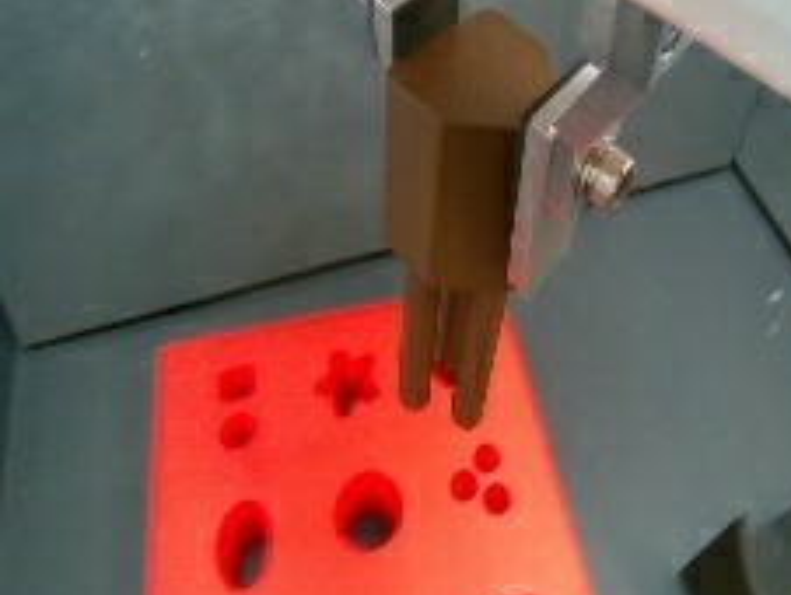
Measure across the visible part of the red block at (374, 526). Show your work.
True size ≈ 23.5 cm
Opposite edges: (148, 526), (572, 526)
Apparent size = 572 - 148 = 424 px
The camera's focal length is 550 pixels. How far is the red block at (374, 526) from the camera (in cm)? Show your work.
Depth = focal length · true size / apparent size = 550 · 23.5 / 424 = 30.5 cm
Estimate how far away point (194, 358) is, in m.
0.343
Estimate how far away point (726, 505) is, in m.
0.384
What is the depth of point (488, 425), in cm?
34.0
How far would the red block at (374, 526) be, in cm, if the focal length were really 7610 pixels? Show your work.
Depth = focal length · true size / apparent size = 7610 · 23.5 / 424 = 421.8 cm
